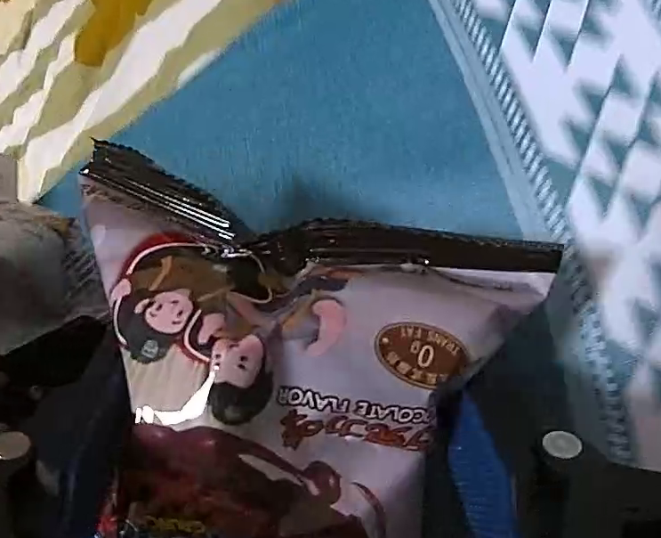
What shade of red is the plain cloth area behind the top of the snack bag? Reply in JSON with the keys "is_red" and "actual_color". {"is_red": false, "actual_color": "blue"}
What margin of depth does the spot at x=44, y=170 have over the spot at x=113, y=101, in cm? ~8.8 cm
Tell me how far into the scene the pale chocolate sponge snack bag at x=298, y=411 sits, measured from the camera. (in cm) ~9.4 cm
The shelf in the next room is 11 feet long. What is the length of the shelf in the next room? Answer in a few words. 11 feet
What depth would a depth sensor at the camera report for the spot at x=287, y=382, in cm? ~9.4 cm
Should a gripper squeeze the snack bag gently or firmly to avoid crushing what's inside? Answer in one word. Gently
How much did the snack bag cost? The photo doesn't show its price, so I can't tell.
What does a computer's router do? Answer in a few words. Directs data between networks
